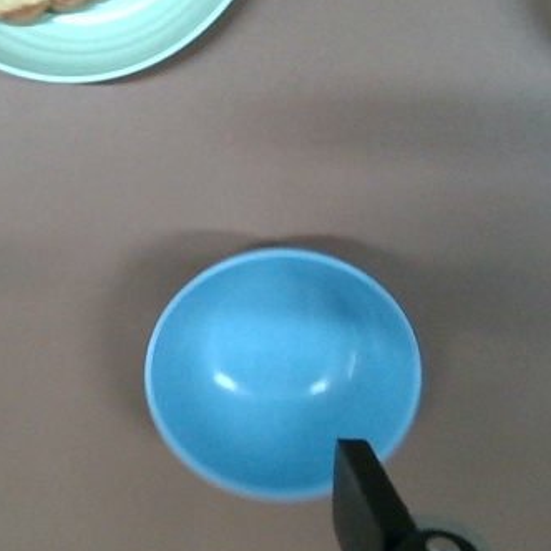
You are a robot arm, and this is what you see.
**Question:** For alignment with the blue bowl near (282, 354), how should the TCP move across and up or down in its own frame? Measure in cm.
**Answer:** 6.5 centimetres right / 2.7 centimetres down

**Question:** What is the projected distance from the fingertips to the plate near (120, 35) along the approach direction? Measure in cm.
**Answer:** 17.6 centimetres

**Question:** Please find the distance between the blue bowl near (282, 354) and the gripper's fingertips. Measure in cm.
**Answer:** 21.4 centimetres

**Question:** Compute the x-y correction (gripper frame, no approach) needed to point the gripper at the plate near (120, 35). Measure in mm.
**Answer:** 24 millimetres left / 146 millimetres up

